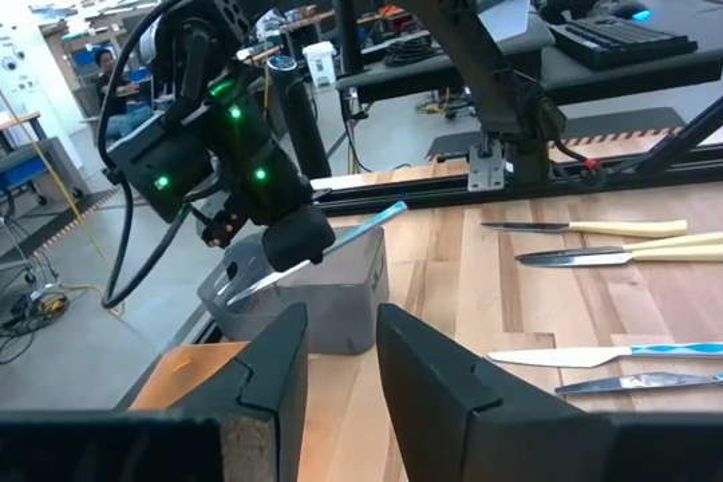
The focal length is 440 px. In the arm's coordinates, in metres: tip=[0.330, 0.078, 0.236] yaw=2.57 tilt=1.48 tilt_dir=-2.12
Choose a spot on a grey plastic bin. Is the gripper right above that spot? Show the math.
Grey plastic bin: at (340, 287)
Where the gripper would land: below the image
Error right in the image ≈ -0.014 m
Error up in the image ≈ 0.267 m
Image right, in the arm's axes = (cos(yaw), sin(yaw)) = (cos(2.57), sin(2.57)) = (-0.841, 0.541)
Image up, in the arm's axes = (-sin(yaw), cos(yaw)) = (-0.541, -0.841)
Move = error right * image right + error up * image up = -0.014 * (-0.841, 0.541) + 0.267 * (-0.541, -0.841) = (-0.133, -0.232) m
New position = tip + move = (0.330, 0.078) + (-0.133, -0.232) = (0.197, -0.154) m
Distance to move = sqrt((-0.133)^2 + (-0.232)^2) = 0.267 m
Lined up (within 0.02 m)? 0.267 >= 0.02, so no
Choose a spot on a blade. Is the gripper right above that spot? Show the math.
Blade: at (554, 356)
Where the gripper would land: below the image
Error right in the image ≈ 0.155 m
Error up in the image ≈ 0.208 m
Image right, in the arm's axes = (cos(yaw), sin(yaw)) = (cos(2.57), sin(2.57)) = (-0.841, 0.541)
Image up, in the arm's axes = (-sin(yaw), cos(yaw)) = (-0.541, -0.841)
Move = error right * image right + error up * image up = 0.155 * (-0.841, 0.541) + 0.208 * (-0.541, -0.841) = (-0.243, -0.091) m
New position = tip + move = (0.330, 0.078) + (-0.243, -0.091) = (0.087, -0.013) m
Distance to move = sqrt((-0.243)^2 + (-0.091)^2) = 0.259 m
Lined up (within 0.02 m)? 0.259 >= 0.02, so no
